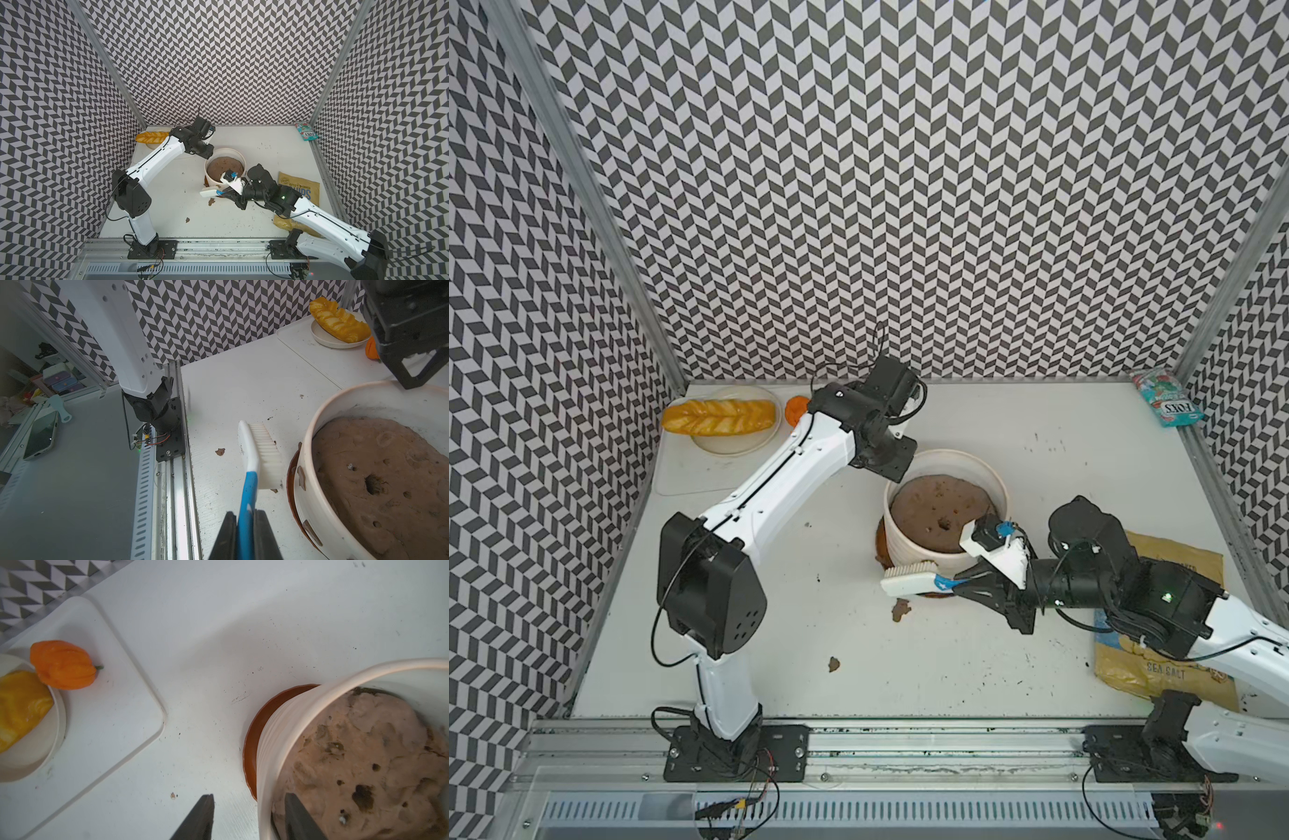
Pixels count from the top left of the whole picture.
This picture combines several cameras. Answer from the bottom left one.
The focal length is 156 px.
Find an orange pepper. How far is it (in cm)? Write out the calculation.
Location: (62, 665)
Edges: (63, 641), (63, 689)
Apparent size = 689 − 641 = 48 px
True size ≈ 6.5 cm
Depth = focal length × true size ÷ apparent size = 156 × 6.5 ÷ 48 = 21.1 cm
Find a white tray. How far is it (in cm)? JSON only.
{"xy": [109, 705], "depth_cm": 27.0}
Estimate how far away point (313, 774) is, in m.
0.14
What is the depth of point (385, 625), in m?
0.25
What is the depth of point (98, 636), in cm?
27.2
